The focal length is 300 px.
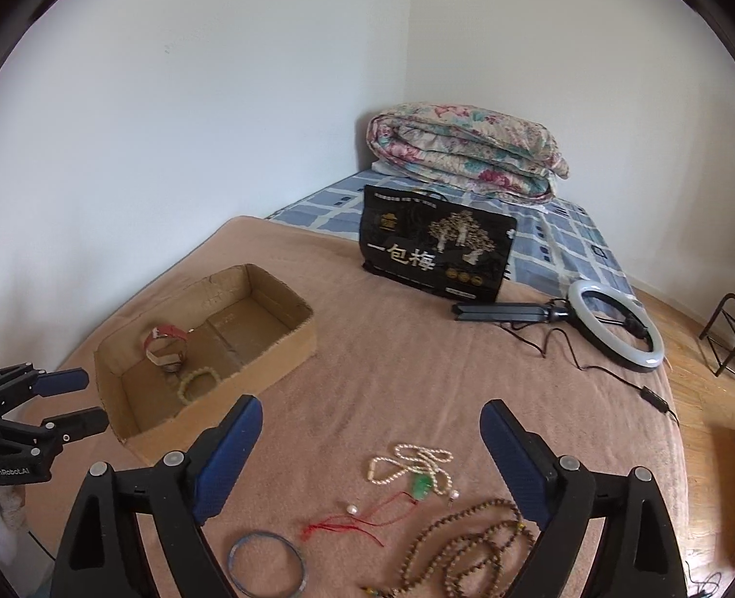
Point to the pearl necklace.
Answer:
[409,465]

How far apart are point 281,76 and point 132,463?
2.713ft

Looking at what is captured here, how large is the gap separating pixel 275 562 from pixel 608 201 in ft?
5.84

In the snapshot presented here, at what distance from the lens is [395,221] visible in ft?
1.47

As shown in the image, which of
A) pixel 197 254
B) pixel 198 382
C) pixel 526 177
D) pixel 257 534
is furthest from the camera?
pixel 526 177

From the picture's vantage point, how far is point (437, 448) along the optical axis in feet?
0.87

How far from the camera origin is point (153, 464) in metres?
0.21

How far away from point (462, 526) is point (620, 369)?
0.37m

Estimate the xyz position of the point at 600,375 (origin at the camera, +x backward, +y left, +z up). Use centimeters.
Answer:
(-34.0, -35.4, -11.0)

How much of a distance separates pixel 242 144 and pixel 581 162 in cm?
147.0

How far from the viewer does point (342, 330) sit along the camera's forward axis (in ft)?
1.30

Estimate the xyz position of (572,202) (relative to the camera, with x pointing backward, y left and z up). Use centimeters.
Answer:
(-120.9, -104.9, 51.2)

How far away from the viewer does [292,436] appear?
0.27 metres

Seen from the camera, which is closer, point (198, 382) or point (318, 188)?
point (198, 382)

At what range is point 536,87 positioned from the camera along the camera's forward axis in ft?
3.22

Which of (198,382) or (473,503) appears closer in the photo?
(473,503)

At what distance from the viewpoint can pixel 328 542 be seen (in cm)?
18.8

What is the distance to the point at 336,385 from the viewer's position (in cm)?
32.7

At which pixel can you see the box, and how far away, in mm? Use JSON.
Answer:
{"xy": [268, 366], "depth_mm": 293}
